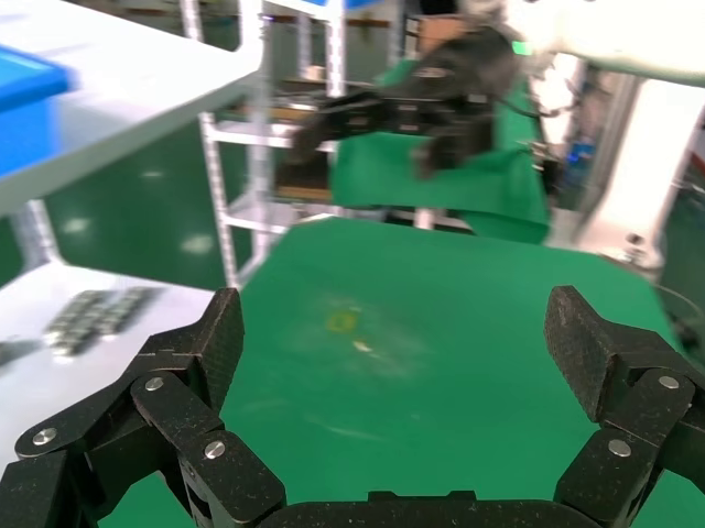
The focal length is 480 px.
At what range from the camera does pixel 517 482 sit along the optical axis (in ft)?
1.434

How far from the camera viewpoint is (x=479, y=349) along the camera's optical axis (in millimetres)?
597

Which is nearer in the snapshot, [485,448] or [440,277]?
[485,448]

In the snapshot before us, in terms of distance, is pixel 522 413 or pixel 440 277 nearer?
pixel 522 413

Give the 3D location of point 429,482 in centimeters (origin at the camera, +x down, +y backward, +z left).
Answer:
(20.0, -43.4, -7.0)

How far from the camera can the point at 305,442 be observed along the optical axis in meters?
0.463

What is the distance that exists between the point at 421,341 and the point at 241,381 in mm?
225

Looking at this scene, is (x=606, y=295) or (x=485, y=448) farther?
(x=606, y=295)

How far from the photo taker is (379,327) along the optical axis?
2.044 feet

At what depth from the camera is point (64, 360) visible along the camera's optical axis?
2.307 ft

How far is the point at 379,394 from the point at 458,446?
100 millimetres

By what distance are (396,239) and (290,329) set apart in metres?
0.307

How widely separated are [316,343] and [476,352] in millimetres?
198

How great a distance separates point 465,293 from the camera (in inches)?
27.77

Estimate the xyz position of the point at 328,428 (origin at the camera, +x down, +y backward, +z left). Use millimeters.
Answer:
(166, -480, 23)

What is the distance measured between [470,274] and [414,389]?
278 millimetres

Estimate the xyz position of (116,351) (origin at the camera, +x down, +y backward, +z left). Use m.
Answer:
(0.132, -0.722, 0.355)

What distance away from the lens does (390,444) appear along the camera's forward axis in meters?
0.467

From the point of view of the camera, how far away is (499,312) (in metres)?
0.667

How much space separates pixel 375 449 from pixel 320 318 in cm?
21.3

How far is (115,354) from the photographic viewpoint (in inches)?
28.22
